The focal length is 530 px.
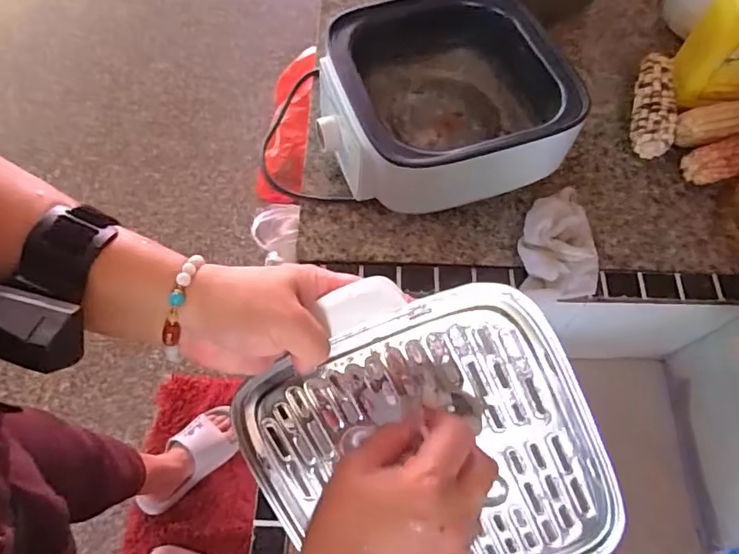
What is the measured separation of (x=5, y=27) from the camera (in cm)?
178.1

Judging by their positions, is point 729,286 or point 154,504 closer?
point 729,286

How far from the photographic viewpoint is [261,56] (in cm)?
178.2

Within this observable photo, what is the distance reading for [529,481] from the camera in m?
0.360

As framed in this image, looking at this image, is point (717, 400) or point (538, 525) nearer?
point (538, 525)

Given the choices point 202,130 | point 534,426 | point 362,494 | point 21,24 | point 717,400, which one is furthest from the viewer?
point 21,24

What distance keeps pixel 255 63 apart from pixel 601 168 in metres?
1.437

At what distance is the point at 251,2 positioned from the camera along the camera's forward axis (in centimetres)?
189.4

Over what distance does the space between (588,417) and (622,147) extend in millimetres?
424

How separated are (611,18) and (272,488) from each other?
0.738m

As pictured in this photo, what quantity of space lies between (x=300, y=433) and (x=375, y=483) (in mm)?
100

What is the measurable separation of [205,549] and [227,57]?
4.850 feet

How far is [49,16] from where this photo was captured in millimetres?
1819

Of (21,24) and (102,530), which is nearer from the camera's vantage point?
(102,530)

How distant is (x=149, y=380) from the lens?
1.260 m

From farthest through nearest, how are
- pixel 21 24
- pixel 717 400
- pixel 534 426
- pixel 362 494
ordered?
pixel 21 24 → pixel 717 400 → pixel 534 426 → pixel 362 494

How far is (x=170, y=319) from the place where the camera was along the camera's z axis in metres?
0.302

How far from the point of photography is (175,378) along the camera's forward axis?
125.1 cm

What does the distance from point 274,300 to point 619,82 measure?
0.583 metres

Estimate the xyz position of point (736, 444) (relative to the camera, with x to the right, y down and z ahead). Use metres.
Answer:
(0.434, 0.197, 0.626)

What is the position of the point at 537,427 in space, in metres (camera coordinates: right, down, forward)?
(0.110, 0.099, 0.349)

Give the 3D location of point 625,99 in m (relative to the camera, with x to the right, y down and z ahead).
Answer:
(0.319, -0.221, 0.660)

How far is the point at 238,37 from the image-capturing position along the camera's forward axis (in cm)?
183.1
